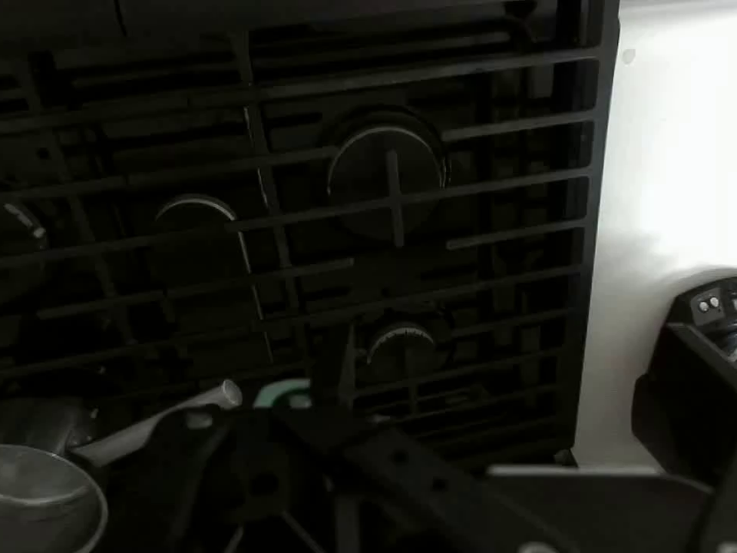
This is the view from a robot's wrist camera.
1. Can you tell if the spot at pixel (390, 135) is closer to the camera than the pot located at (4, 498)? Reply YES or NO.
YES
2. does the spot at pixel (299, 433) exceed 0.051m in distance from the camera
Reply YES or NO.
YES
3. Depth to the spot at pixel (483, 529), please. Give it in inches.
2.8
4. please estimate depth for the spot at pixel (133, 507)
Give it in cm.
8.8
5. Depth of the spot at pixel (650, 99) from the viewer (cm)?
48.9
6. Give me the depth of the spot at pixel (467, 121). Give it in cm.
47.6
